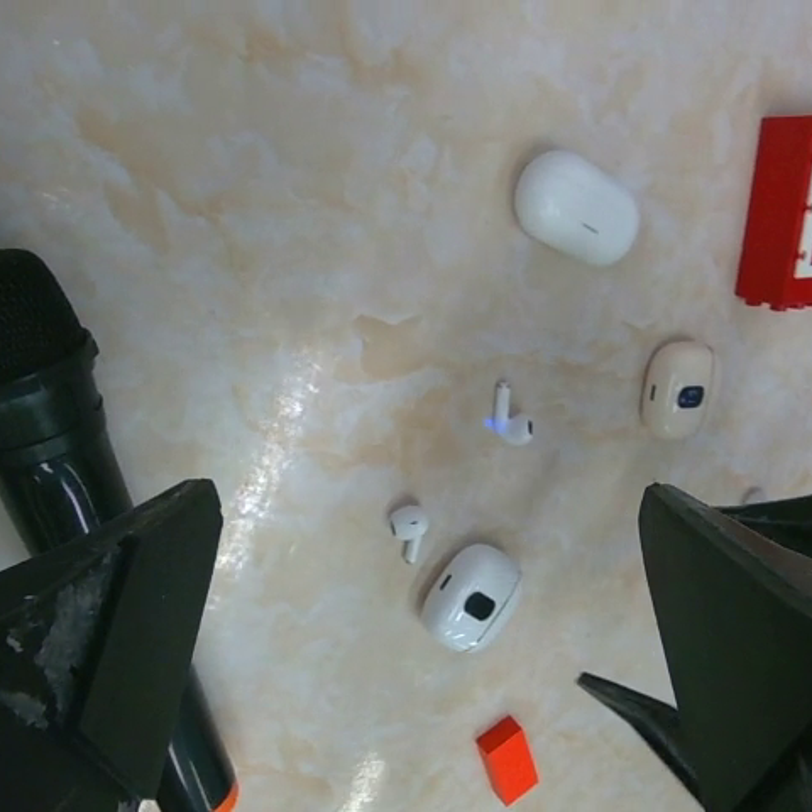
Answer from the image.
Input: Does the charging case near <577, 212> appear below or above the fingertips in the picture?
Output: above
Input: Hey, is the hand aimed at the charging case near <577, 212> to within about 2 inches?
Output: nope
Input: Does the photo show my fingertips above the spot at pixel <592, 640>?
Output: yep
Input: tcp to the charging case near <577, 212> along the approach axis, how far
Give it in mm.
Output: 186
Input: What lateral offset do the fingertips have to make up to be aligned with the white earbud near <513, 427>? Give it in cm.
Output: right: 4.3
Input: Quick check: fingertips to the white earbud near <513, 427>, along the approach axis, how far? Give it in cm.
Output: 13.7
